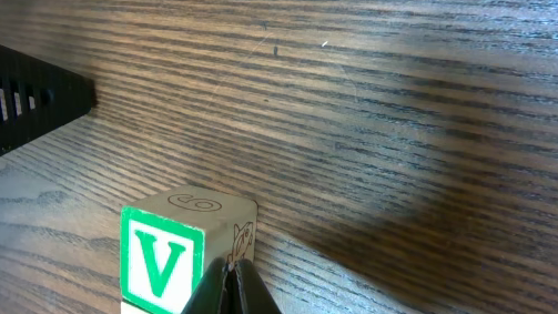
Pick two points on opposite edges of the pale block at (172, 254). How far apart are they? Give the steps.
True span ≈ 4.1 cm
Opposite edges: (121, 254), (253, 254)
Span in pixels = 253 − 121 = 132 px
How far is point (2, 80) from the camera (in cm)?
12.6
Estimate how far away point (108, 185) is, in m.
0.151
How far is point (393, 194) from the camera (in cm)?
9.4
